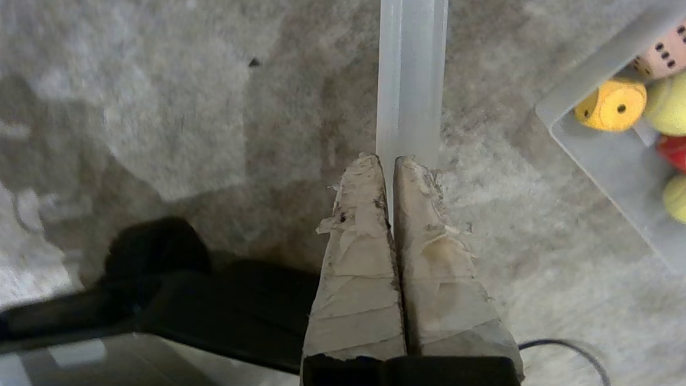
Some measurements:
1. distance camera the dice at (x=609, y=104)
[metres]
0.386 m
2. distance camera the carpet at (x=144, y=93)
[metres]
0.477 m
3. distance camera the point at (x=168, y=282)
[metres]
0.369 m
4. distance camera the point at (x=501, y=82)
[metres]
0.433 m
5. distance camera the point at (x=589, y=300)
[metres]
0.544 m
6. distance camera the point at (x=636, y=167)
[metres]
0.456 m
7. Say the depth of the point at (x=69, y=118). [metres]
0.500 m
